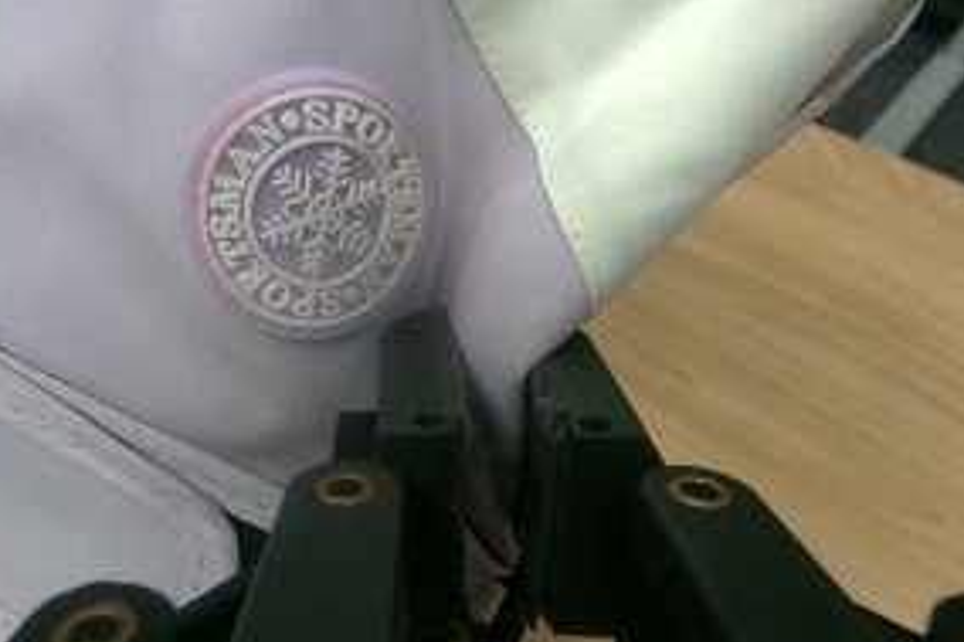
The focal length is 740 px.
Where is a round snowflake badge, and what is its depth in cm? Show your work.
Location: (310, 202)
Opposite edges: (221, 280), (404, 133)
Size in the image = √((404 - 221)² + (280 - 133)²) = 235 px
Real size ≈ 2.9 cm
Depth = focal length · real size / size in the image = 740 · 2.9 / 235 = 9.1 cm
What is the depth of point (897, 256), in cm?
34.1
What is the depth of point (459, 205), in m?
0.097
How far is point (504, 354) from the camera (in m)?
0.096
